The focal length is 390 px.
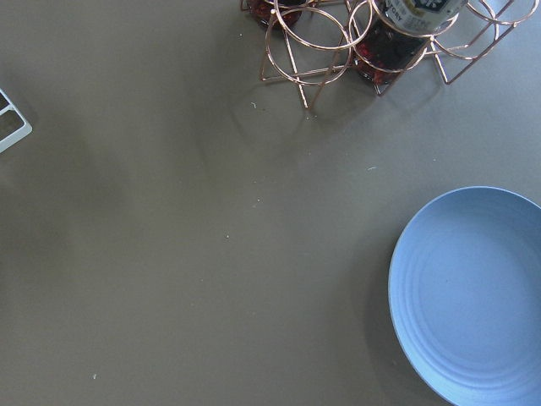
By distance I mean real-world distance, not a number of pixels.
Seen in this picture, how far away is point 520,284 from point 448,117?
20.2 cm

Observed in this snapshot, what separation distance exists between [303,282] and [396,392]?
139mm

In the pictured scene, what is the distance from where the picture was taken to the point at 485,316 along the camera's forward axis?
40.8 centimetres

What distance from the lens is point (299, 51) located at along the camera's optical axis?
17.79 inches

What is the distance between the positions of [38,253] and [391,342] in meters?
0.352

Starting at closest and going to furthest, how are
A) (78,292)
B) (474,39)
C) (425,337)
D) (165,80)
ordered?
(78,292) < (425,337) < (165,80) < (474,39)

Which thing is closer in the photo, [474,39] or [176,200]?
[176,200]

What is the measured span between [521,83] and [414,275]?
290 millimetres

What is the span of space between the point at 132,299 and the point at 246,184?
0.157 meters

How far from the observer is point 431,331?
39.7cm

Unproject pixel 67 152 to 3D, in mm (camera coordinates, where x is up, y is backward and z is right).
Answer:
(52, -391, -202)

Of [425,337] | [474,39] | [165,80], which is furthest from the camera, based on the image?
[474,39]

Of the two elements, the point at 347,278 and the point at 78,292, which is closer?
the point at 78,292

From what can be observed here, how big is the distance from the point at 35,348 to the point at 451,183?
452 millimetres

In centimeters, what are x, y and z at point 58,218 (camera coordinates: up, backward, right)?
(-1.3, -37.6, -20.3)

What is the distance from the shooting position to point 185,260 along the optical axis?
38.4 centimetres

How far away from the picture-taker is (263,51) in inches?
17.55

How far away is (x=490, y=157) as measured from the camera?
18.07 inches

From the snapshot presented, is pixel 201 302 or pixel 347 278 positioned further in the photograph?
pixel 347 278

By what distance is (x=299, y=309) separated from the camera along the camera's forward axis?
389 millimetres

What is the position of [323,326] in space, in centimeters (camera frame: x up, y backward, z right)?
(-12.0, -38.9, 5.2)

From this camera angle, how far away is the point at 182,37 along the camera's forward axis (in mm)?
435

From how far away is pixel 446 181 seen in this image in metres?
0.444
